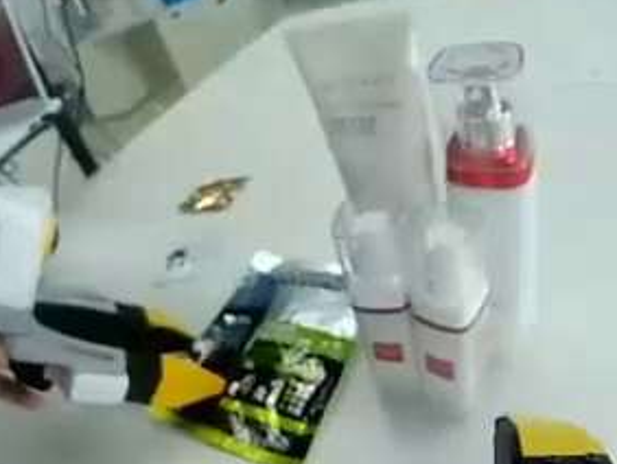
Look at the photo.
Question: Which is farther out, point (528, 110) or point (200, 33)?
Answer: Point (200, 33) is farther.

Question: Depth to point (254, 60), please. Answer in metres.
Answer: Somewhere near 0.914 meters.

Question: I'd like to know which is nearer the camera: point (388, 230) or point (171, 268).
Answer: Point (388, 230) is nearer the lens.

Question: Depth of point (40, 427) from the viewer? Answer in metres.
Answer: I'd say 0.293 meters.

